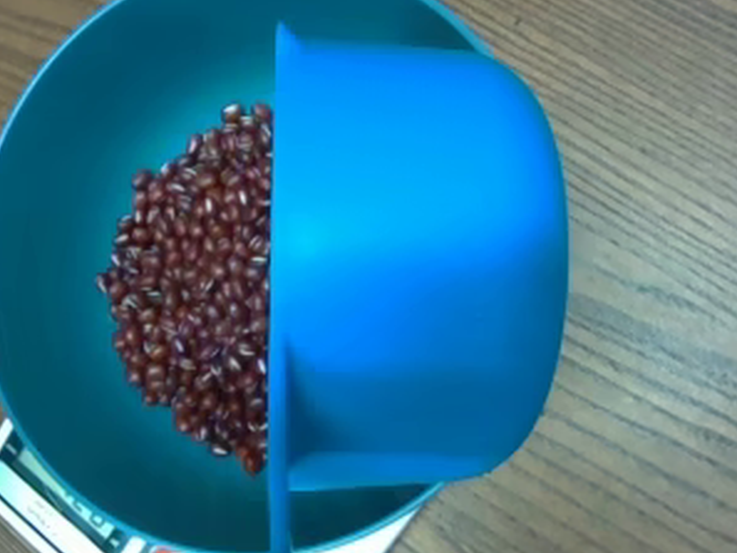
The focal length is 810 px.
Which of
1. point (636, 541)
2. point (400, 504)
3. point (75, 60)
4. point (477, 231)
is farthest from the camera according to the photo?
point (636, 541)

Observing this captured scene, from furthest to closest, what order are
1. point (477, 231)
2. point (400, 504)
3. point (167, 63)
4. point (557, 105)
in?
point (557, 105)
point (167, 63)
point (400, 504)
point (477, 231)

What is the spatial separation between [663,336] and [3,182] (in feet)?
0.746

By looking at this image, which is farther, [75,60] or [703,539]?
[703,539]

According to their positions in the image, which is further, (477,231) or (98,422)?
(98,422)

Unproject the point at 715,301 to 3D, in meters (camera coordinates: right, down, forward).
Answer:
(0.121, 0.009, 0.291)

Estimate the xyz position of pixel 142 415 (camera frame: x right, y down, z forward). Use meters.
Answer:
(-0.078, 0.048, 0.268)

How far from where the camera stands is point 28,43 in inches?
14.14

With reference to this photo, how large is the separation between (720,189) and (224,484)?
20.1cm

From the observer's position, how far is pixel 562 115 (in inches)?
12.22

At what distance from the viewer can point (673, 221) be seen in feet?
0.977

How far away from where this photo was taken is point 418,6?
218 mm

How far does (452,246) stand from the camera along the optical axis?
0.109 meters

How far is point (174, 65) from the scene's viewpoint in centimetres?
26.3

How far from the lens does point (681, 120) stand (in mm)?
302

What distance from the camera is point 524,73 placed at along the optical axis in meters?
0.315

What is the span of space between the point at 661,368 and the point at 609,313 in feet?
0.086

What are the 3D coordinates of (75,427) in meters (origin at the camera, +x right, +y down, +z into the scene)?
(-0.092, 0.048, 0.244)

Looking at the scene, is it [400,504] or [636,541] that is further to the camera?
[636,541]

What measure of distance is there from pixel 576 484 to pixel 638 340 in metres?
0.056

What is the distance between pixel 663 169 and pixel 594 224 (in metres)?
0.031

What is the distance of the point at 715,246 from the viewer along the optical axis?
294 mm
